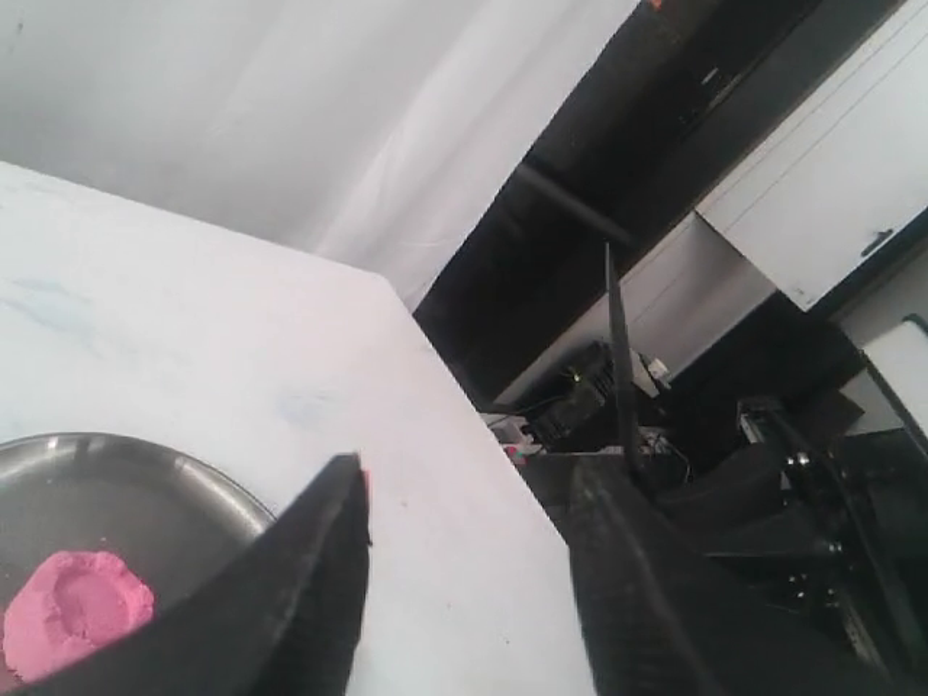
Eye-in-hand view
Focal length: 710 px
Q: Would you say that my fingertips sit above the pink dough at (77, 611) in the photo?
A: yes
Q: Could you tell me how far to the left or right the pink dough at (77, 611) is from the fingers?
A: left by 19.0 centimeters
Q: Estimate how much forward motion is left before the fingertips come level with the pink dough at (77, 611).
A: 17.9 centimeters
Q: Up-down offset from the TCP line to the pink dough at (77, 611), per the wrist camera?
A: down by 18.7 centimeters
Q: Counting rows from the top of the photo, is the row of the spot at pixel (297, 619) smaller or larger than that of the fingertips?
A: larger
